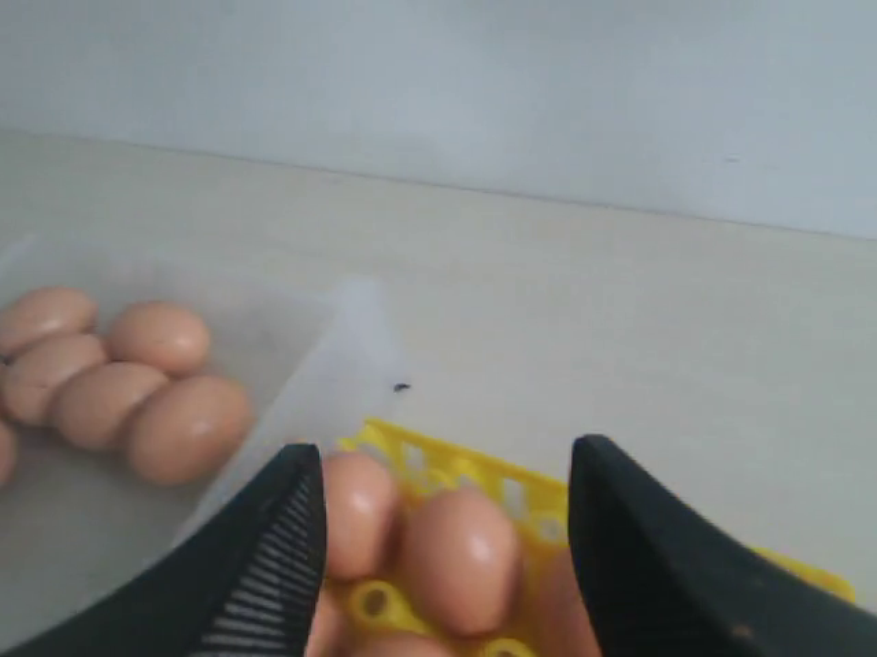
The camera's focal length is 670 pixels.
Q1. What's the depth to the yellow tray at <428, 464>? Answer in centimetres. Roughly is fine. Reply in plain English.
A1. The camera is 29cm from the yellow tray.

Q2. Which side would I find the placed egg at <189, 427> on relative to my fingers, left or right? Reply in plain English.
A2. Left, no doubt.

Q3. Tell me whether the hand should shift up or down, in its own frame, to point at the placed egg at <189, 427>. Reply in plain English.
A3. Go down.

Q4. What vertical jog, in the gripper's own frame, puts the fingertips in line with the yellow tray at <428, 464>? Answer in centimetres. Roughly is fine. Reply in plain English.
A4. It's 9cm down.

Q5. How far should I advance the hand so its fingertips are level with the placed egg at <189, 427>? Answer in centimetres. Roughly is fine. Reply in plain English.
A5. Roughly 16cm ahead of the tips.

